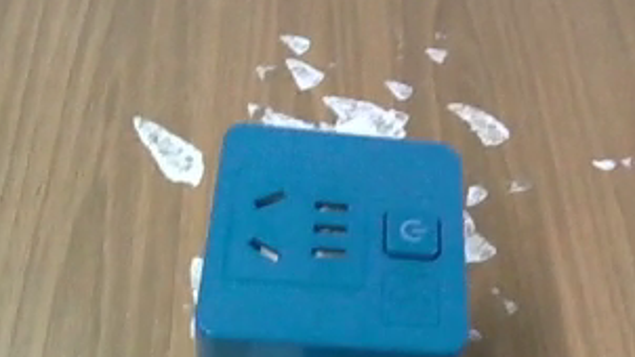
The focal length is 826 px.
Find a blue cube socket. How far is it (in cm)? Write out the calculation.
Position in the image: (330, 276)
Edges: (200, 277), (466, 292)
Span in the image = sqrt((466 - 200)^2 + (292 - 277)^2) = 266 px
Physical span: about 5.8 cm
Depth = focal length * physical span / span in the image = 826 * 5.8 / 266 = 18.0 cm
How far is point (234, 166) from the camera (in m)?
0.19
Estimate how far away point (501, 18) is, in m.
0.37
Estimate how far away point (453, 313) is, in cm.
18.3
